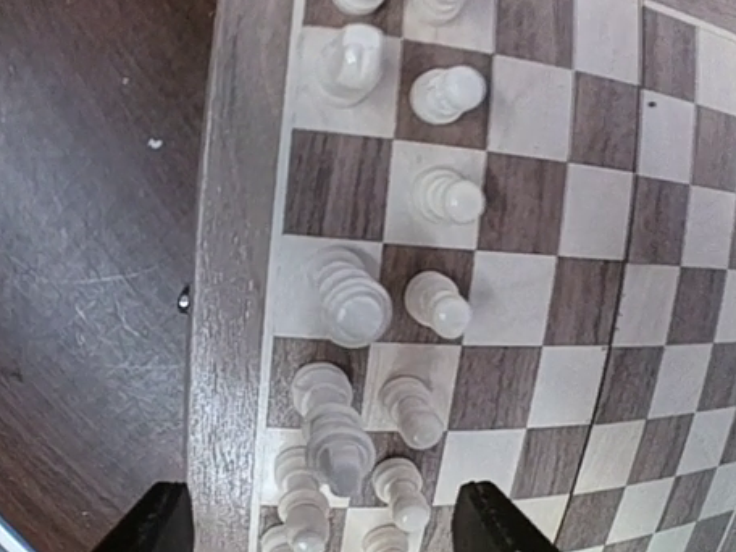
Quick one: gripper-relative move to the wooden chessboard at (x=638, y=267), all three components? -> right: 11.3 centimeters, then up: 0.4 centimeters, then forward: 8.8 centimeters
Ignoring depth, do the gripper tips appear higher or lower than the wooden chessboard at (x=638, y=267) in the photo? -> lower
